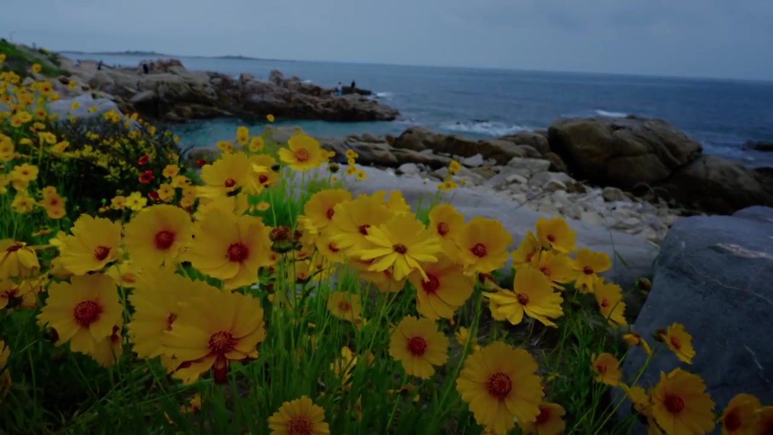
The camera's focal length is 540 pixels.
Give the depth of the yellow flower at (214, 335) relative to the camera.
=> 27.5 cm
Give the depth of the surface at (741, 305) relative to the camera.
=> 35.5 cm
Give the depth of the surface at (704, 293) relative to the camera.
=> 36.6 cm
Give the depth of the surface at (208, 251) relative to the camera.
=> 28.7 cm
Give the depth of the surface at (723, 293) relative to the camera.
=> 36.1 cm
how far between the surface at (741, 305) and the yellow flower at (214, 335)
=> 33.1 cm
